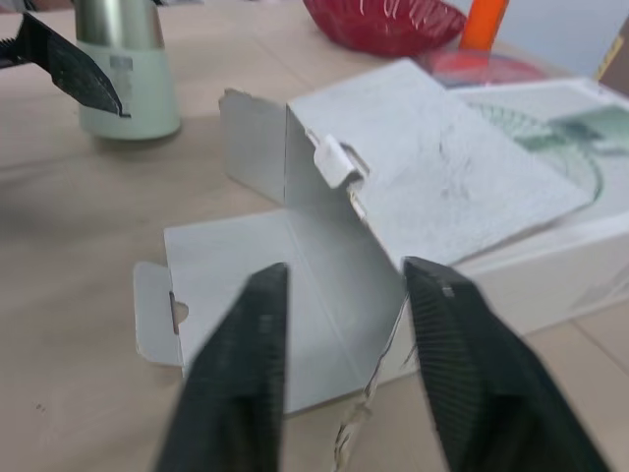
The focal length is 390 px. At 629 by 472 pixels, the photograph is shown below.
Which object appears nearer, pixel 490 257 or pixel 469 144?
pixel 490 257

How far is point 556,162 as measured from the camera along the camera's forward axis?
0.210m

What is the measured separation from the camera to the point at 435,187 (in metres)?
0.166

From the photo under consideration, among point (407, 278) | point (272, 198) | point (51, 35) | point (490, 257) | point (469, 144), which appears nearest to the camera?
point (407, 278)

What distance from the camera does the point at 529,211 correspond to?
0.496ft

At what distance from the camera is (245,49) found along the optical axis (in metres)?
0.526

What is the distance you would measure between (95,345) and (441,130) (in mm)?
209

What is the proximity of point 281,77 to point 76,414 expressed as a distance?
414mm

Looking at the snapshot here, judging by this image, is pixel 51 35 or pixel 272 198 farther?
pixel 272 198

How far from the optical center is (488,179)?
16.5 centimetres

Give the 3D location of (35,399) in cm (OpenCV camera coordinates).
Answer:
(-13.0, 7.4, 17.6)

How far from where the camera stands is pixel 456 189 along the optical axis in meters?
0.163

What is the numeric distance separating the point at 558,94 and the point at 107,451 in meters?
0.355

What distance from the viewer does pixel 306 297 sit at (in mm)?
231

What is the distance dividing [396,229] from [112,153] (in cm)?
27.8

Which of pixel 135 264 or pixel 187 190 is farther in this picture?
pixel 187 190

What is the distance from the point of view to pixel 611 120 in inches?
10.02

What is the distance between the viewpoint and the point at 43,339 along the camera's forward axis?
0.197 m

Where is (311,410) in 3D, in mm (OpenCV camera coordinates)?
(-3, 82, 184)

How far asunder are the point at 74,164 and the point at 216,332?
0.311m

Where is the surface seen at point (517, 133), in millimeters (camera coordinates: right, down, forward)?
(123, -66, 232)

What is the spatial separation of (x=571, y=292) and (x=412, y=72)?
155 mm

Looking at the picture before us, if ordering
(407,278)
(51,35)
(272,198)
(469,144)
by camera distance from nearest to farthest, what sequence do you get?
(407,278), (469,144), (51,35), (272,198)
